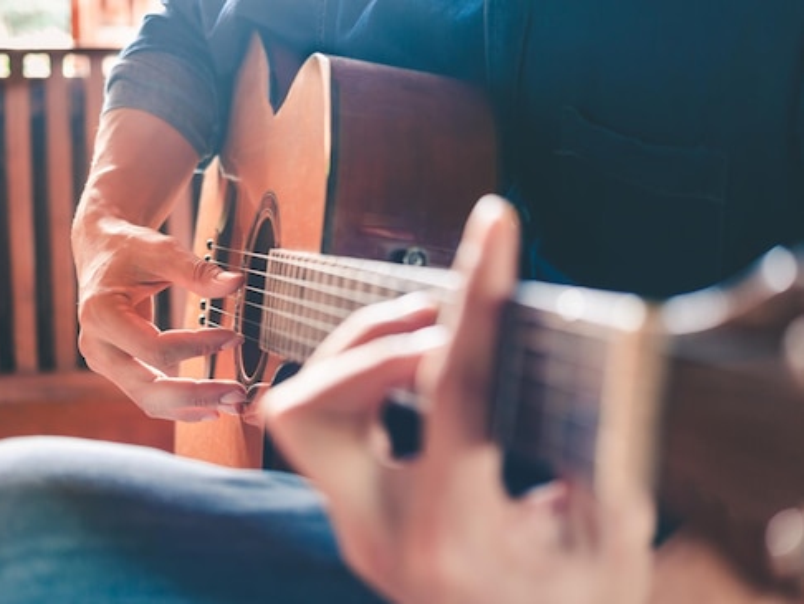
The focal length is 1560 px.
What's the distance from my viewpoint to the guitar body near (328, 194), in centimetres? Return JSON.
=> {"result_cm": 137.1}
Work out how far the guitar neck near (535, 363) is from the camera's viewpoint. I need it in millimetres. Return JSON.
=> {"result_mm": 953}
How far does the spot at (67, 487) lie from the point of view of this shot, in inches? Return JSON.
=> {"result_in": 43.1}
